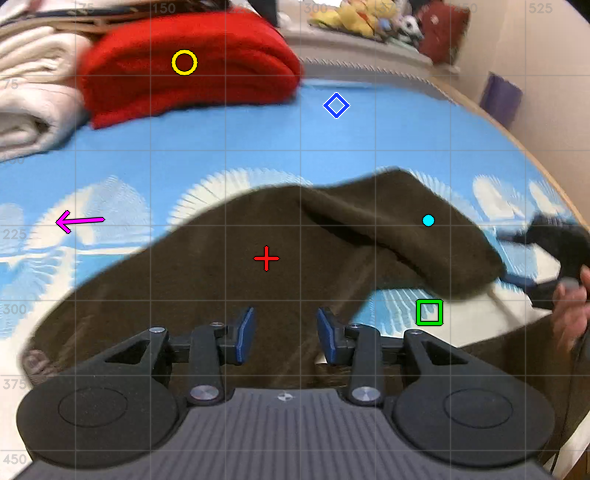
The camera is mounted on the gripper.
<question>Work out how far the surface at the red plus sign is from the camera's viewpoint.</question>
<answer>34.3cm.</answer>
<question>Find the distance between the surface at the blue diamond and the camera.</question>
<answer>71.1cm.</answer>
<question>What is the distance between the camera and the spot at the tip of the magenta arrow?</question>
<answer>36.5cm.</answer>
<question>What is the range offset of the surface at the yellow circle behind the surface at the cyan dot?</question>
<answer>12.4cm.</answer>
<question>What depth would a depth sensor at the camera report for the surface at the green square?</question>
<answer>33.9cm.</answer>
